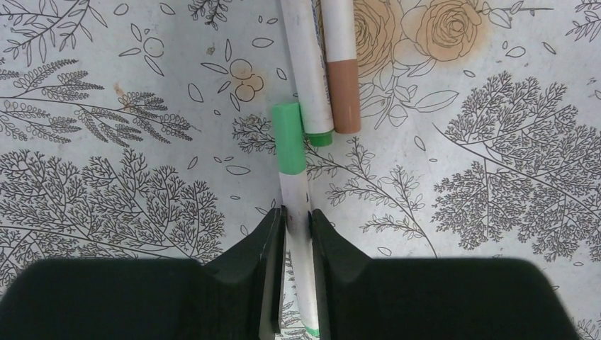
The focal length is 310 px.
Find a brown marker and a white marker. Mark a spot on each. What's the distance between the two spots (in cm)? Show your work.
Brown marker: at (347, 90), depth: about 12.8 cm
White marker: at (303, 38), depth: about 12.2 cm
Offset in the image plane: about 2.7 cm
Depth offset = 12.8 - 12.2 = 0.6 cm
Straight-line distance = sqrt(offset in the image plane^2 + depth offset^2) = sqrt(2.7^2 + 0.6^2) = 2.8 cm
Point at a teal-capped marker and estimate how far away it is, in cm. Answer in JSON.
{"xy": [284, 111], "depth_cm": 12.7}
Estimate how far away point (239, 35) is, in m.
0.127
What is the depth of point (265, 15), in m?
0.125
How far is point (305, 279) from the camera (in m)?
0.157
